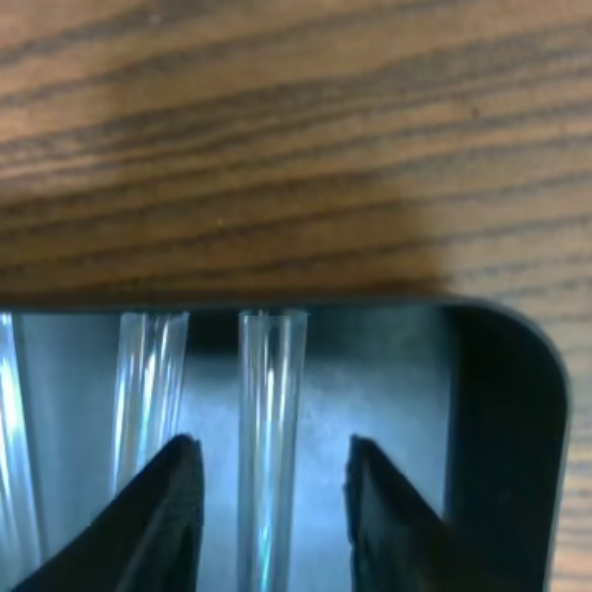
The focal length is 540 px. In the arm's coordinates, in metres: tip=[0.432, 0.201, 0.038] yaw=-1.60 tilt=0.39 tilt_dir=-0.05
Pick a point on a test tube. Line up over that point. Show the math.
Test tube: at (272, 331)
Spot straight below the gripper: (289, 369)
Offset right in the picture ≈ -0.004 m
Offset up in the picture ≈ 0.010 m
Picture right, in the arm's axes = (cos(yaw), sin(yaw)) = (cos(-1.60), sin(-1.60)) = (-0.029, -1.000)
Picture up, in the arm's axes = (-sin(yaw), cos(yaw)) = (1.000, -0.029)
Move = offset right × picture right + offset up × picture up = -0.004 × (-0.029, -1.000) + 0.010 × (1.000, -0.029) = (0.010, 0.004) m
New position = tip + move = (0.432, 0.201) + (0.010, 0.004) = (0.442, 0.205) m
Length of the move = √(0.010² + 0.004²) = 0.011 m
Lined up to begin with (within 0.02 m)? 0.011 < 0.02, so yes
